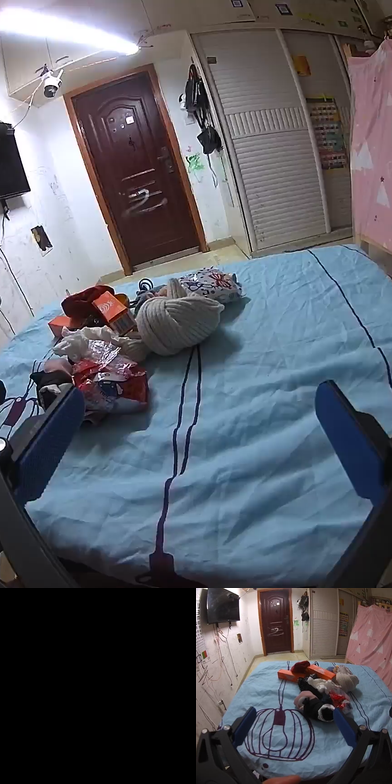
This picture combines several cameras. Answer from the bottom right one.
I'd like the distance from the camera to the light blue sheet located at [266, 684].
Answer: I'd estimate 11 in.
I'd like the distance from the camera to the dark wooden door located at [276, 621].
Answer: I'd estimate 80 in.
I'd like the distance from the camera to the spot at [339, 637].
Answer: I'd estimate 79 in.
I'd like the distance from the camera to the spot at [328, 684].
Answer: I'd estimate 7 in.
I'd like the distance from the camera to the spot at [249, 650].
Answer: I'd estimate 82 in.
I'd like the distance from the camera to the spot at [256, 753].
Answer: I'd estimate 5 in.
